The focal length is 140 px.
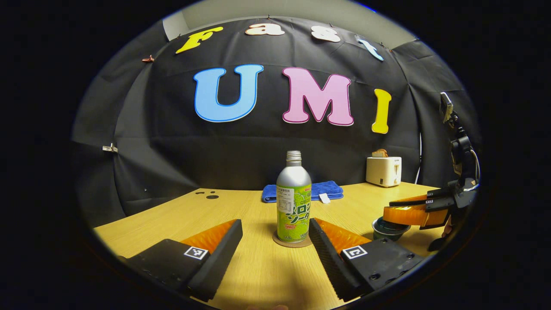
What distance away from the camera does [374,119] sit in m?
0.593

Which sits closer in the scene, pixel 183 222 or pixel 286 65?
pixel 183 222

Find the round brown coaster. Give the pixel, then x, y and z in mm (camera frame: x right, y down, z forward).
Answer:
(293,245), at (36, 192, 213)

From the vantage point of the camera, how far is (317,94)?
0.537 meters

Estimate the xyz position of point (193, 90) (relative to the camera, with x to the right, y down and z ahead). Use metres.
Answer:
(-0.371, -0.346, 0.478)

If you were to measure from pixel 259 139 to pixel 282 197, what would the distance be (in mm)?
386

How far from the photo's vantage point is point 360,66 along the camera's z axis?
0.517 m

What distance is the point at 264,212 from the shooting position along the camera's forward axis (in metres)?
0.398

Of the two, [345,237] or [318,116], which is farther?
[318,116]

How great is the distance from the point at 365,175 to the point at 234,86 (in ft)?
2.850

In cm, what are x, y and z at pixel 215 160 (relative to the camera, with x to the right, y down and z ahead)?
(-26.4, 1.4, 56.7)

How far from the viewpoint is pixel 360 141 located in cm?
61.8

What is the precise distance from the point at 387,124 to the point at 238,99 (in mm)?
839

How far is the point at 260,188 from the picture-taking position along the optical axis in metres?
0.631

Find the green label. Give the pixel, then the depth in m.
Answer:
(294, 202), 0.216 m

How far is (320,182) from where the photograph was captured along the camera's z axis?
2.153ft

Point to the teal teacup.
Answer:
[389,228]

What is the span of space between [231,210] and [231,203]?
0.072 m

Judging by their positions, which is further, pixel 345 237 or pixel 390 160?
pixel 390 160

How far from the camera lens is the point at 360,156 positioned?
0.641 meters
